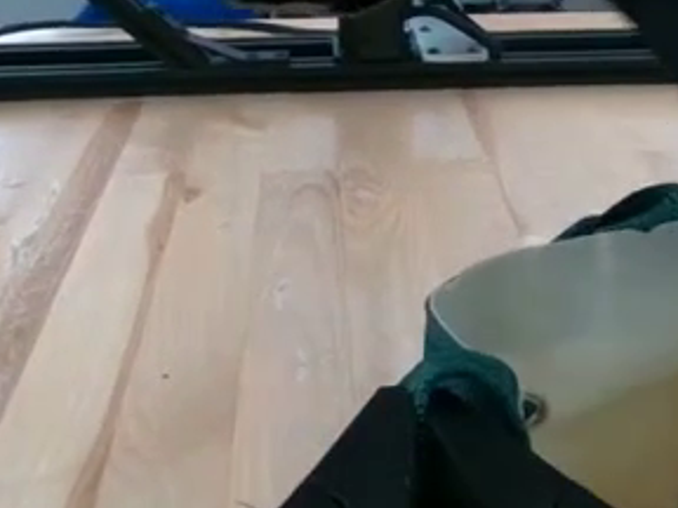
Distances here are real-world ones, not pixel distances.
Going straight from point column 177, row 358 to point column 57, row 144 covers 24.4 centimeters.
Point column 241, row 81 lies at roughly 56.7 centimeters from the camera.
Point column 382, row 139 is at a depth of 50.3 centimeters.
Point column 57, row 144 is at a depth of 50.4 centimeters.
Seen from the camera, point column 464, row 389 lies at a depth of 10.4 centimeters.
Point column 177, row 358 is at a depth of 32.4 centimeters.
